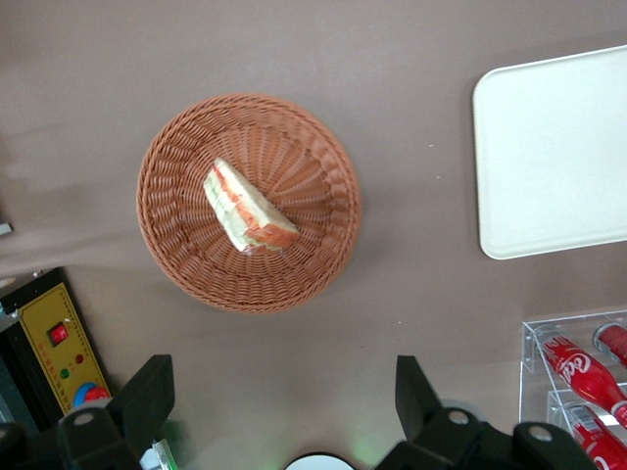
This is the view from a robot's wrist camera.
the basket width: 290 millimeters
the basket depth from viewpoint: 514 millimeters
